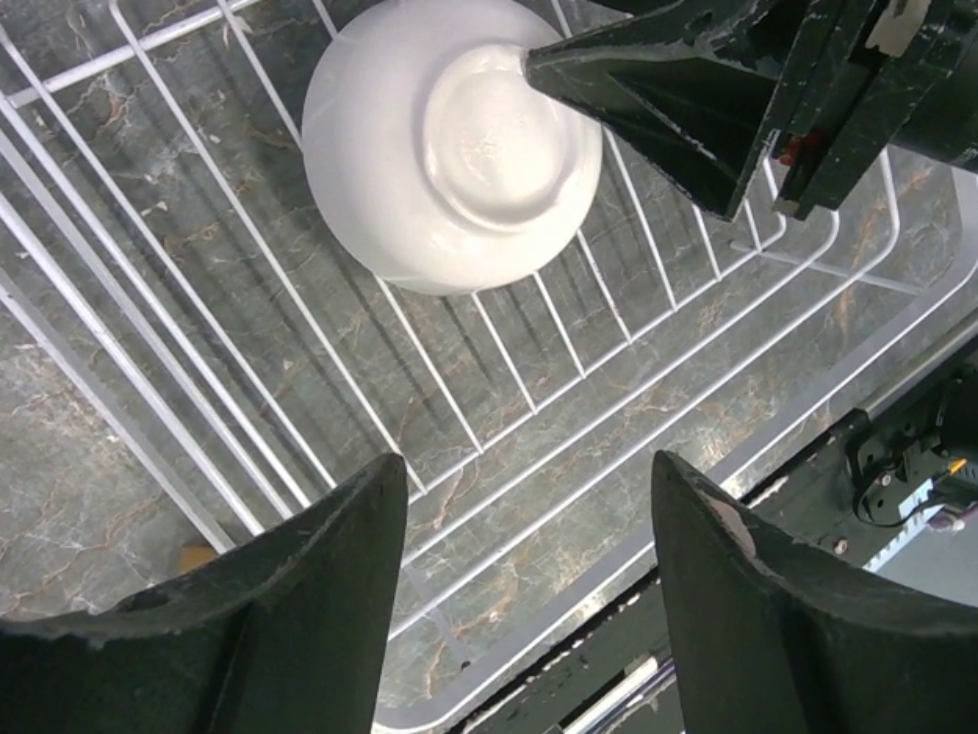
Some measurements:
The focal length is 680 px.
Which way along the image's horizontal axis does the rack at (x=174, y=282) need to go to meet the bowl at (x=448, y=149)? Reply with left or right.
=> Right.
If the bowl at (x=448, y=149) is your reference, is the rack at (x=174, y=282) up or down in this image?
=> Down.
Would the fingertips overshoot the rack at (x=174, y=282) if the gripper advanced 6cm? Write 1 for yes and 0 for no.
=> 0
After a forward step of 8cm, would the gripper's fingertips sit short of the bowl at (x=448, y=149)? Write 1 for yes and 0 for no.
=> 1
